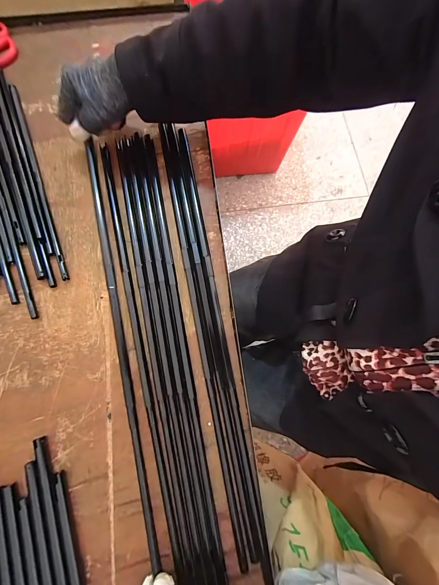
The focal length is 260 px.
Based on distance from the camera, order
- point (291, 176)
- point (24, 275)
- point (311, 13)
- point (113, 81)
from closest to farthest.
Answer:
1. point (311, 13)
2. point (113, 81)
3. point (24, 275)
4. point (291, 176)

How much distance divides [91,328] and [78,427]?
11.0 centimetres

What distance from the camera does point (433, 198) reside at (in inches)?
6.00

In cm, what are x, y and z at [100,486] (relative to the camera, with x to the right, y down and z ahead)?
(-12.7, 20.5, 27.8)

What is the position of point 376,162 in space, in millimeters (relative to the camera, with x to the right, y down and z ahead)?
(654, -546, 1092)

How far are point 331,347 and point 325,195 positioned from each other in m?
0.941

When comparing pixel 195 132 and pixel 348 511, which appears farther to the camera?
pixel 348 511

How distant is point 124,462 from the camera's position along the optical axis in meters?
0.282

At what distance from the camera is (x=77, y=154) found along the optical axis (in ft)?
1.200

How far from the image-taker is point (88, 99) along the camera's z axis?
0.928ft

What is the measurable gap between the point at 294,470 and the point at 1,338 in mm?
641

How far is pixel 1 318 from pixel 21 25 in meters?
0.499

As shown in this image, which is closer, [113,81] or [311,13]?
[311,13]

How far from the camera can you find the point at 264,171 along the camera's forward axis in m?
1.083

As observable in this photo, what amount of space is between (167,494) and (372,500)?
0.436 m

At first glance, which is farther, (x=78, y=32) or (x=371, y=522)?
(x=371, y=522)

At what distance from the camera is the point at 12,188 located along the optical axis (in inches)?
13.55

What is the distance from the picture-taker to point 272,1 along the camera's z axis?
225 millimetres

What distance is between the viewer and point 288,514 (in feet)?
1.516

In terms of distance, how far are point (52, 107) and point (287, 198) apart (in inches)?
34.68

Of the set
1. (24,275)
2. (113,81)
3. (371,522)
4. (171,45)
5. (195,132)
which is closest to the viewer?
(171,45)

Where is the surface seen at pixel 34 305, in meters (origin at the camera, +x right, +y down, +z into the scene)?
(-0.230, 0.016, 0.315)

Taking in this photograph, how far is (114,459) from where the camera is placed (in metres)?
0.284
